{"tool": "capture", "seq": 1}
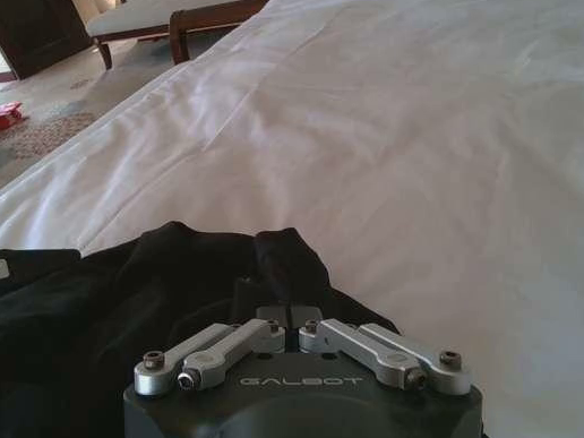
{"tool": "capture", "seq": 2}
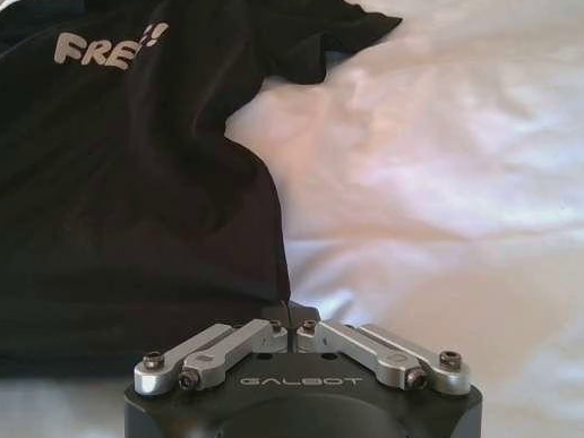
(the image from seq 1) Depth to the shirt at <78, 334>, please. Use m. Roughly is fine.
Depth: 0.25 m.

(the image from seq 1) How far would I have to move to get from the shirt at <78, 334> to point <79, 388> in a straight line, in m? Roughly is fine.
approx 0.05 m

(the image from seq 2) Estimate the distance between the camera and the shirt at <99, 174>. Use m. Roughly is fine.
The depth is 0.41 m.

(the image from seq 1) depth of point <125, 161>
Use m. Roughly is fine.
It's 0.56 m away.

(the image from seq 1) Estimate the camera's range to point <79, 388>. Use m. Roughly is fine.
Depth: 0.22 m.

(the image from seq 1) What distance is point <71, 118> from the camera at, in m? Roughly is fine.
That's 2.77 m.

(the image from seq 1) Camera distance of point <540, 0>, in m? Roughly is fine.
Estimated at 0.63 m.

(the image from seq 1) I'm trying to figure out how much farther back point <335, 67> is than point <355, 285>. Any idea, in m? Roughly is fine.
Around 0.31 m deeper.

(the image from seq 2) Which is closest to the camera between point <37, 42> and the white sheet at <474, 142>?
The white sheet at <474, 142> is closest.

